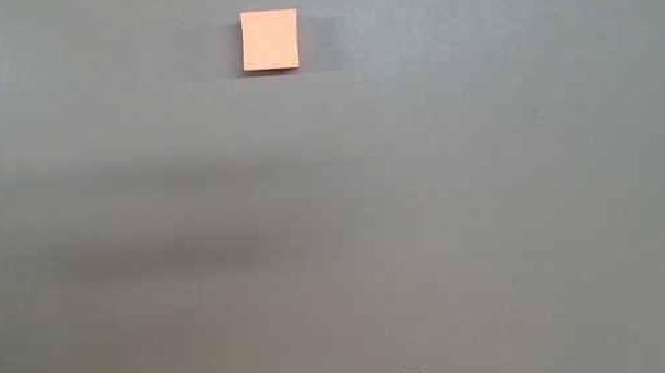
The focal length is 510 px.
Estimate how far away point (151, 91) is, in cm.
61.3
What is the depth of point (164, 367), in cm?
69.5
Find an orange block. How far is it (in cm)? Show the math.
Pixel: (269, 32)
Opposite edges: (268, 11), (272, 69)
Apparent size = sqrt((272 - 268)**2 + (69 - 11)**2) = 58 px
True size ~ 6.1 cm
Depth = focal length * true size / apparent size = 510 * 6.1 / 58 = 53.6 cm
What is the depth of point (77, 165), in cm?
63.6
